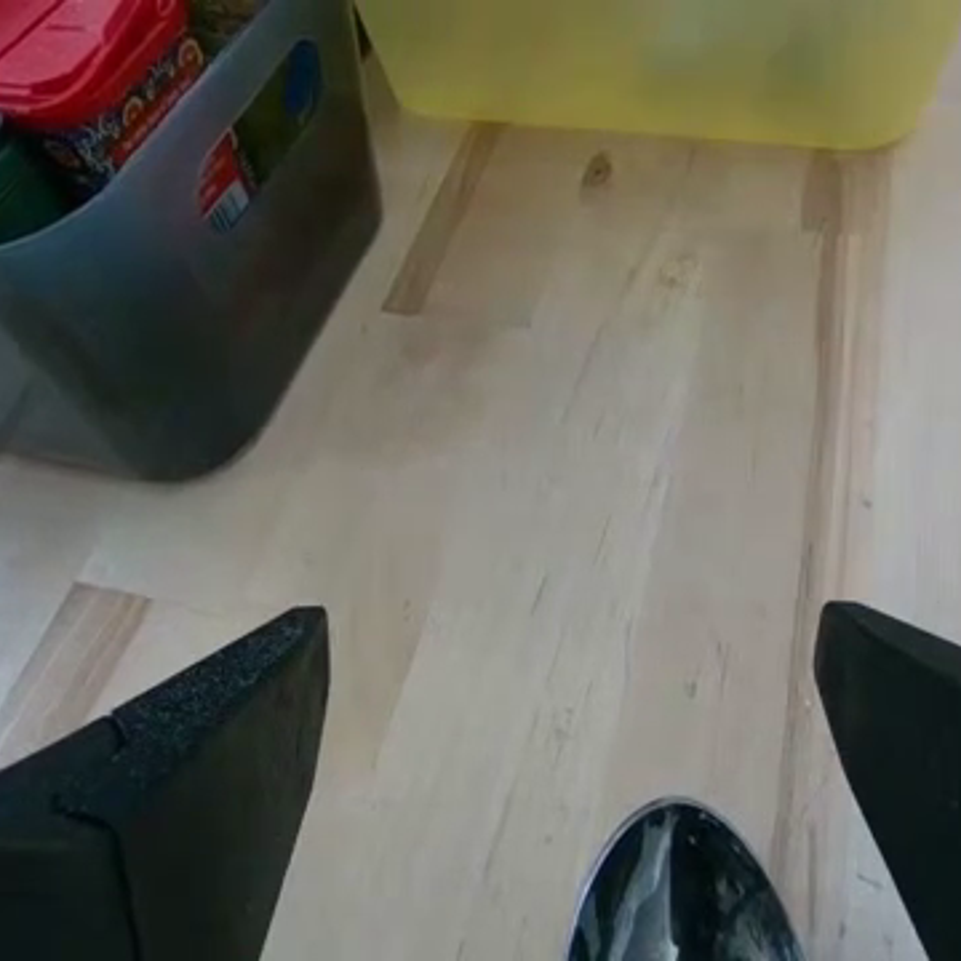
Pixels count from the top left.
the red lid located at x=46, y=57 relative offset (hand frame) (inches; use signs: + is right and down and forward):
[-4.0, -3.1, +3.8]
